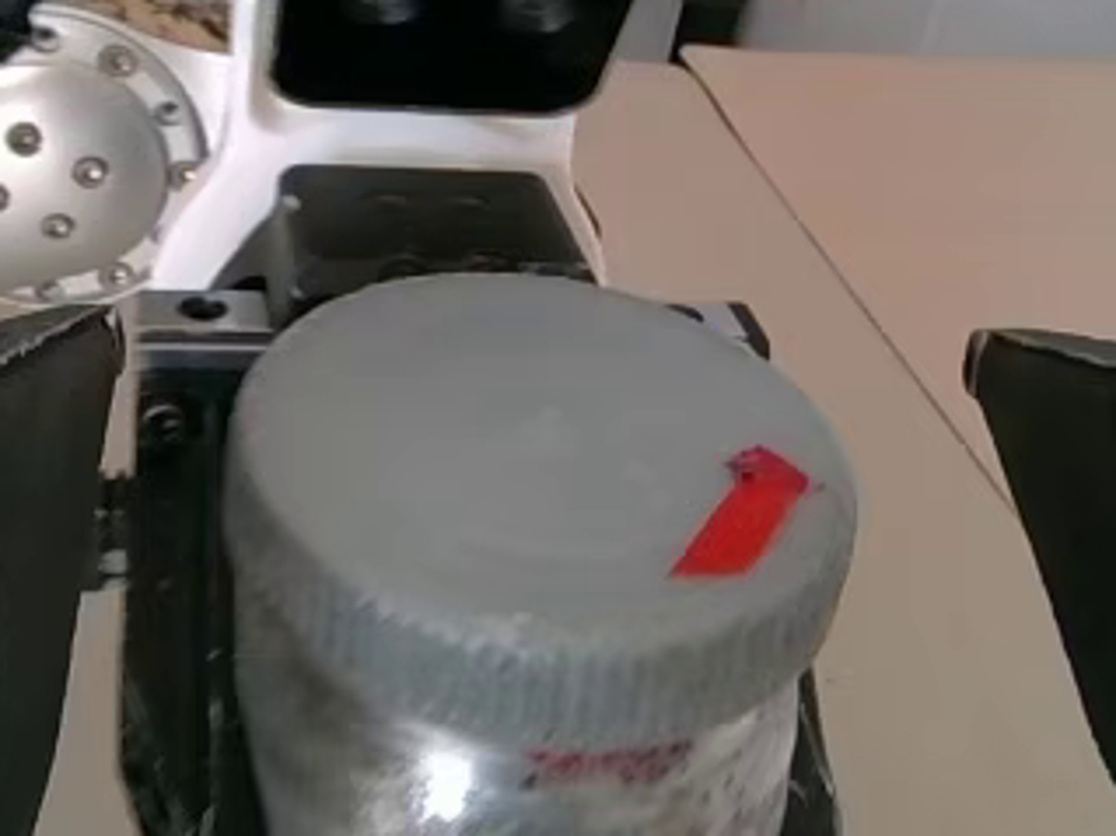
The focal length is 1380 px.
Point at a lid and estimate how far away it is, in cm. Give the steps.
Pixel: (537, 470)
Endpoints: (233, 432), (838, 593)
Size in the image = sqrt((838 - 233)^2 + (593 - 432)^2) = 626 px
Physical size ≈ 4.1 cm
Depth = focal length * physical size / size in the image = 1380 * 4.1 / 626 = 9.0 cm
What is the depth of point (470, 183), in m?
0.17
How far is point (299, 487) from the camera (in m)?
0.09
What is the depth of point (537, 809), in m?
0.08
